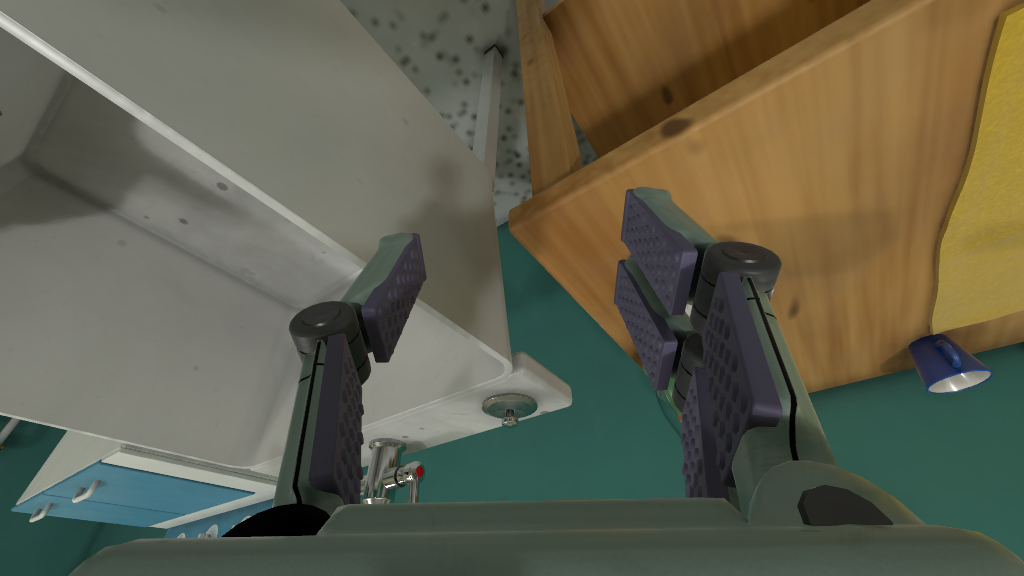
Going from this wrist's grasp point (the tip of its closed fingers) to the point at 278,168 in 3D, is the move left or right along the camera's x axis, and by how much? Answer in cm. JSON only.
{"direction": "left", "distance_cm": 15.7}

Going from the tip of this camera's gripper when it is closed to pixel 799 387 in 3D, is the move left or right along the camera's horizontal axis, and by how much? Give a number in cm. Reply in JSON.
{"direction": "right", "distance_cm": 4.0}

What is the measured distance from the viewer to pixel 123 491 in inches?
38.82

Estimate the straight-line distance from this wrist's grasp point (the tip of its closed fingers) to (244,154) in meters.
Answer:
0.216

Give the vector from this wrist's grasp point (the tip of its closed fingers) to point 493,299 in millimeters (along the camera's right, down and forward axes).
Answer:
(-23, 17, 306)

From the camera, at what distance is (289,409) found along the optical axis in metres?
0.668

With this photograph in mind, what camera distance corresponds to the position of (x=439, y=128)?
1.722 ft

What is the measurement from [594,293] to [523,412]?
0.575 ft

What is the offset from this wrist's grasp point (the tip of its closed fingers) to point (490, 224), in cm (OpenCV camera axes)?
(-3.1, -7.9, 39.5)

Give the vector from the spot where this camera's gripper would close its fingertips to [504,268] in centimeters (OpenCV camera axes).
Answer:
(-2.6, -5.6, 111.3)

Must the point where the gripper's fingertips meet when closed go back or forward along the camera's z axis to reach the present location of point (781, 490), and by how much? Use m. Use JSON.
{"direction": "back", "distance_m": 0.089}

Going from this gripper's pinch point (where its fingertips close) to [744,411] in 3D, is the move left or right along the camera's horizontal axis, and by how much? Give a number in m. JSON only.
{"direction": "right", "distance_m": 0.029}

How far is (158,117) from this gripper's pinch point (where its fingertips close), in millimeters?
221

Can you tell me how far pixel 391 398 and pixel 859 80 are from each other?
54.3 centimetres

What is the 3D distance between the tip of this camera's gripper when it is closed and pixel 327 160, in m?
0.247

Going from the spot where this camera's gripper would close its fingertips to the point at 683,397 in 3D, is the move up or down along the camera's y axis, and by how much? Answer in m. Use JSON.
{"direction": "down", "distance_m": 0.034}

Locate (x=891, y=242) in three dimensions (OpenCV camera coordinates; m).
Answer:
(0.352, -0.042, 0.370)

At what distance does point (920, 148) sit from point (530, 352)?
0.792 metres

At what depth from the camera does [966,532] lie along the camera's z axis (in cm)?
3.5

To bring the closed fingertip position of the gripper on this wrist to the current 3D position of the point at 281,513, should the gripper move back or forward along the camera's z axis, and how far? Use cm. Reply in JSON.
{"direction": "back", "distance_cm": 7.8}
